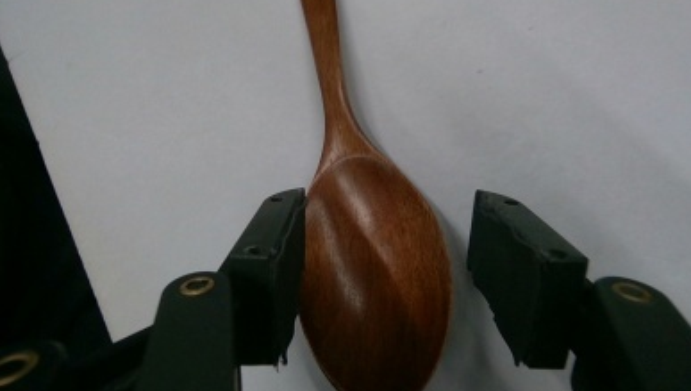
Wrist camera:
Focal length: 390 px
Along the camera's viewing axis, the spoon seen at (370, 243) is 86 mm out.
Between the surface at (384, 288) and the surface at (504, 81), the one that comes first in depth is the surface at (384, 288).
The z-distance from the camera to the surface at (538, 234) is 71 mm.
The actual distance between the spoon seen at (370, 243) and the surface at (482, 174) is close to 53 mm.
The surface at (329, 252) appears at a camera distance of 88 mm.
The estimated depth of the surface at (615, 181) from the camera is 112 mm.
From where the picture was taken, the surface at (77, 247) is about 132 mm away.
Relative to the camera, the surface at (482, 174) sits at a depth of 120 mm.
